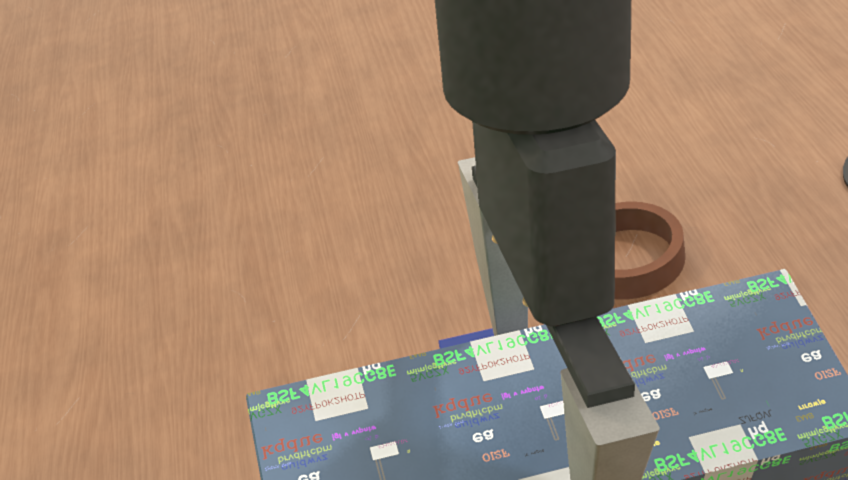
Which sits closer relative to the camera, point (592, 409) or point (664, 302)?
point (592, 409)

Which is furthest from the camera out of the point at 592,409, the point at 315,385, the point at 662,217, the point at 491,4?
the point at 662,217

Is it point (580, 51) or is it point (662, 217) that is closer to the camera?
point (580, 51)

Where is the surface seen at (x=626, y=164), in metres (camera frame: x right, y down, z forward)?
(0.184, -0.069, 1.053)

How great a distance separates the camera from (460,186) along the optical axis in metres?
1.079

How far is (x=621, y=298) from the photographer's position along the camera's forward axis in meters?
0.922

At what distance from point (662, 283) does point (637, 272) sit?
0.085 ft

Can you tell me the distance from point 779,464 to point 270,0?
3.834 ft

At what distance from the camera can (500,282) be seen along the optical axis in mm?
431

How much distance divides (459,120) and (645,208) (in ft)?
0.872

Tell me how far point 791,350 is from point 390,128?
0.796 m

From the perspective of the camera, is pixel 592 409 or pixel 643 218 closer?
pixel 592 409

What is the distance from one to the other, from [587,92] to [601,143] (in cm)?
1.4

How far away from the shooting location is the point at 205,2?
1488mm

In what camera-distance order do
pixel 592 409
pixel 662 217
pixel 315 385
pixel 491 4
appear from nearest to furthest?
pixel 491 4, pixel 592 409, pixel 315 385, pixel 662 217

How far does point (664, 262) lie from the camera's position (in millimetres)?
909

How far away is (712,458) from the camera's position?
0.387m

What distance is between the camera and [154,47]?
55.98 inches

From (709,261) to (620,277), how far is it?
0.082 metres

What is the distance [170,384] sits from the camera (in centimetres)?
95.5

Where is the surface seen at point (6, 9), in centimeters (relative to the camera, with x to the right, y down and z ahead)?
(-57.6, -31.8, 160.1)

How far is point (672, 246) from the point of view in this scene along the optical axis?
922 mm

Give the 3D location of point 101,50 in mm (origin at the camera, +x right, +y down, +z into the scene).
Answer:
(-402, -236, 1445)
